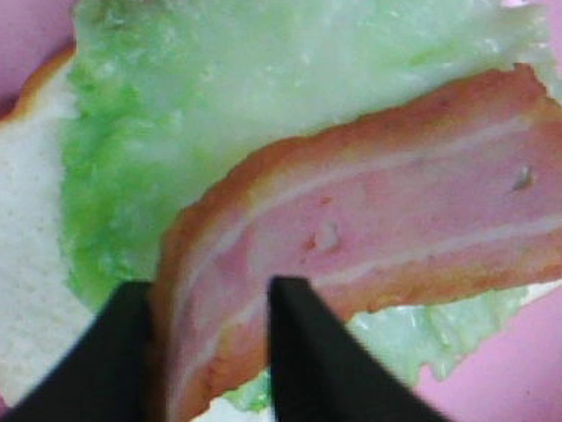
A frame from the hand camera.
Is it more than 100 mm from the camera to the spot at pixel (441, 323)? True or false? True
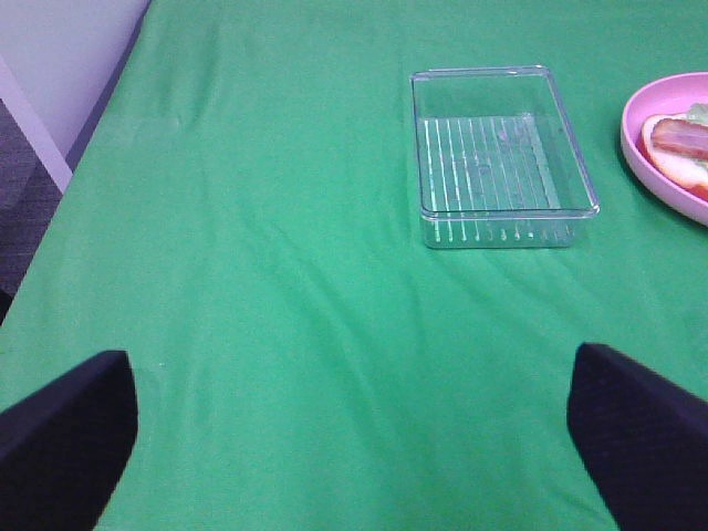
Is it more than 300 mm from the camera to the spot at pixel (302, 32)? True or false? True
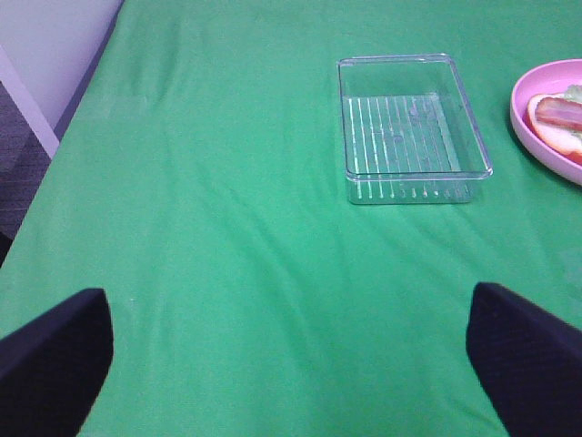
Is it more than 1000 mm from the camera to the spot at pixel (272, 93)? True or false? False
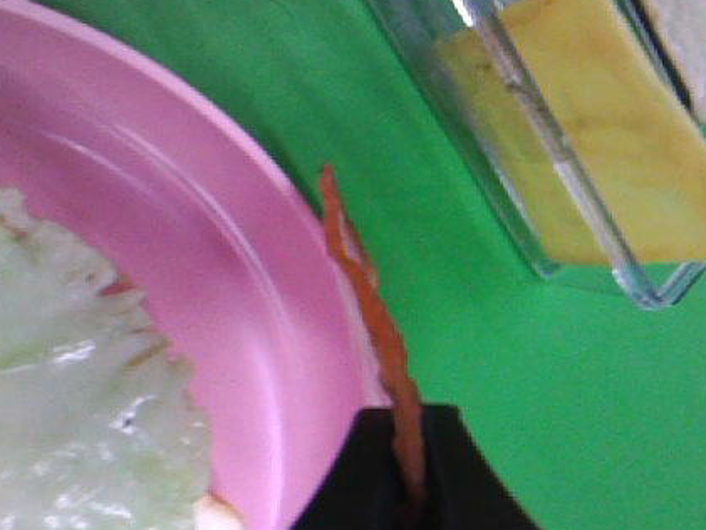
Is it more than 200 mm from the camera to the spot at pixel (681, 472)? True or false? True
